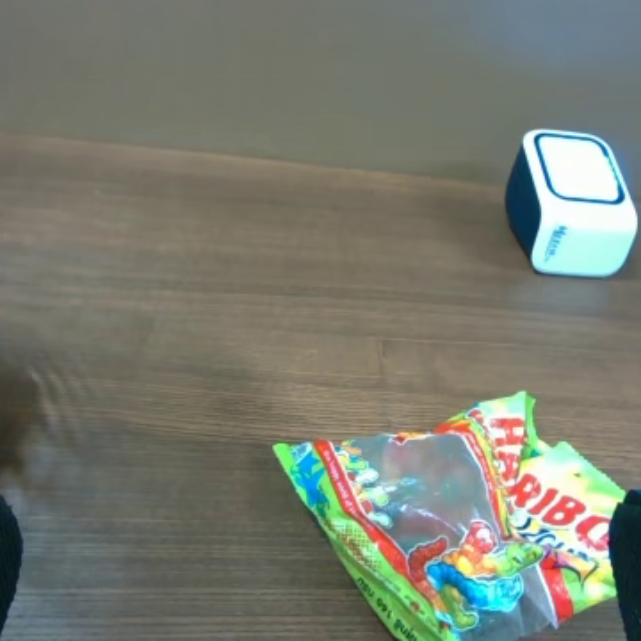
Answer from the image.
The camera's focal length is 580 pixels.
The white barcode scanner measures 107 mm across.
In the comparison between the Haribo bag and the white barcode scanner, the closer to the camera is the Haribo bag.
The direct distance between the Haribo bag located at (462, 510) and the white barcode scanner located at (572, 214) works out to 313 mm.
